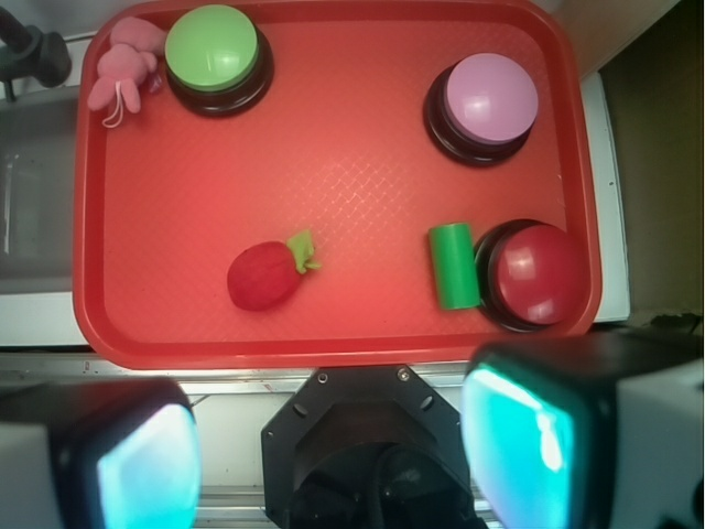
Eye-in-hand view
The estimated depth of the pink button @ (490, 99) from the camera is 26.7 cm.
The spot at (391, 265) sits 29.1 cm from the camera.
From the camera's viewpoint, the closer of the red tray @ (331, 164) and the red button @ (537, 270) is the red button.
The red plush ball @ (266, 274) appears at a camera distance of 25.7 cm.
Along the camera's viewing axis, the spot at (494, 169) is 29.7 cm out.
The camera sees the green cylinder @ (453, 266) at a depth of 26.4 cm.
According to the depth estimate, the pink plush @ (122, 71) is 26.3 cm from the camera.
